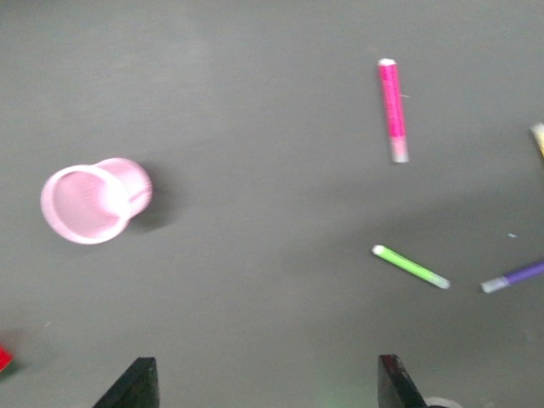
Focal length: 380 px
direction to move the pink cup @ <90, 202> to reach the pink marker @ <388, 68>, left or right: right
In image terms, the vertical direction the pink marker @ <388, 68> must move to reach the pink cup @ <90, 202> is down.
